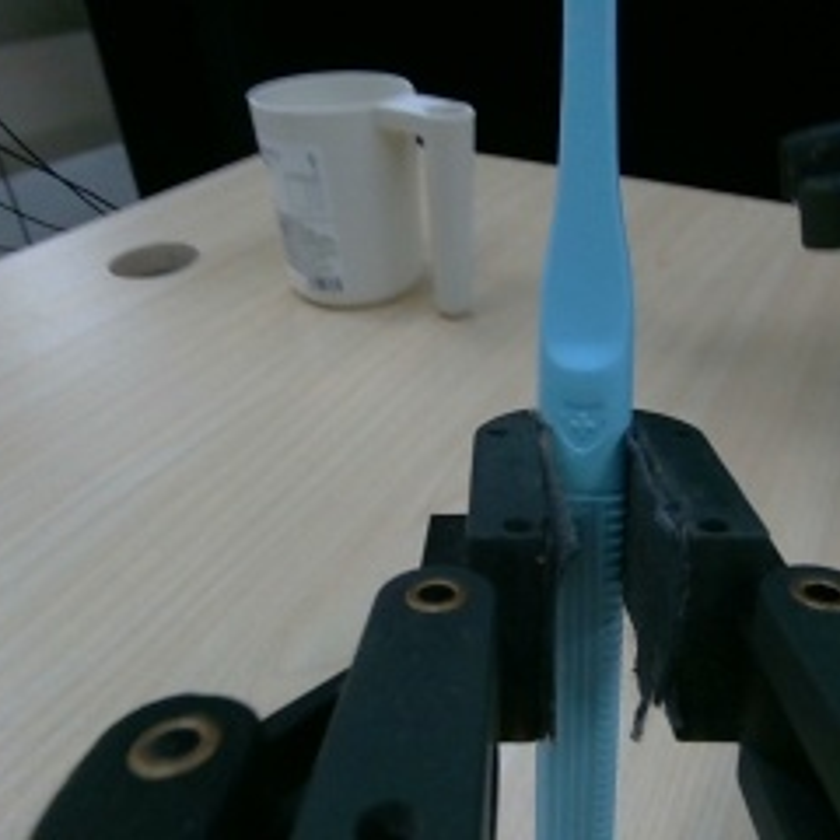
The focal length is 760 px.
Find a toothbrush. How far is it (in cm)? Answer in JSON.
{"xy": [586, 365], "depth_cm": 8.6}
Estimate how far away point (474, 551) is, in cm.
7.2
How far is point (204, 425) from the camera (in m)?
0.307
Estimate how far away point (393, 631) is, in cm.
6.3
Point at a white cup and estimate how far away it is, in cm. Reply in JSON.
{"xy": [344, 120], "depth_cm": 32.6}
